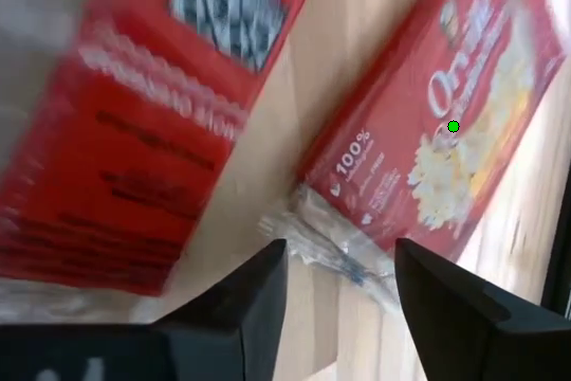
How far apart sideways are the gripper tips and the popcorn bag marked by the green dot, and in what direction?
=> It's 2 in to the right.
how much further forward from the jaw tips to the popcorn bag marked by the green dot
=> Around 2 in to go.
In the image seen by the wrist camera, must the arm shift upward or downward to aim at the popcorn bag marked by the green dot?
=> Head up to aim at the popcorn bag marked by the green dot.
